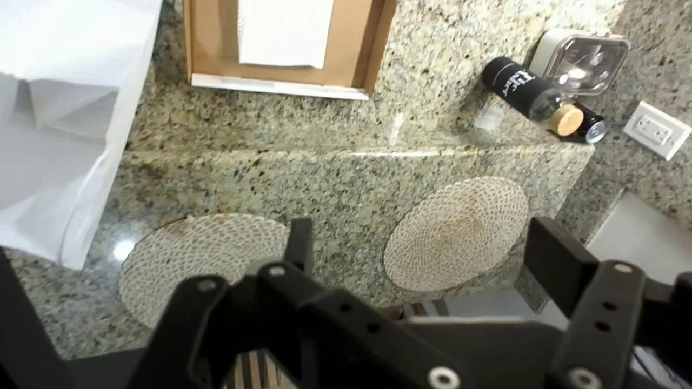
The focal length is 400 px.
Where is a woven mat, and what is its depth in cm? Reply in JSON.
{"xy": [457, 235], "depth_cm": 94.4}
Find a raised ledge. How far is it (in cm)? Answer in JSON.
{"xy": [335, 200], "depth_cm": 76.8}
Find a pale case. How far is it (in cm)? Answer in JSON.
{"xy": [586, 62], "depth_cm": 81.7}
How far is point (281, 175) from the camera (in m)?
0.693
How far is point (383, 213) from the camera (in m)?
0.828
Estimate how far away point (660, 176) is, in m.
0.775
